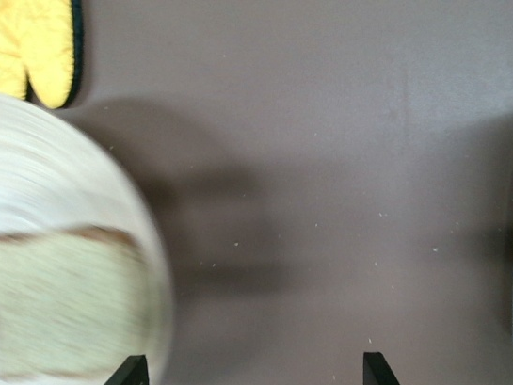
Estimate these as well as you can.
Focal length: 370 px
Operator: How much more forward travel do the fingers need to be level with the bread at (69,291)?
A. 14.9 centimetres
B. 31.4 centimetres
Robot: A
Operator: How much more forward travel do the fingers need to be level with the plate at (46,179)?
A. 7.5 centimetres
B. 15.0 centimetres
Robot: B
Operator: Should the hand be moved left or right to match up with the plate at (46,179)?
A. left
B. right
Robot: A
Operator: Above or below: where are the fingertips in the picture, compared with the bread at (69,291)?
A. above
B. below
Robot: B
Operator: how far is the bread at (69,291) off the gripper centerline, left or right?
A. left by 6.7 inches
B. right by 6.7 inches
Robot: A
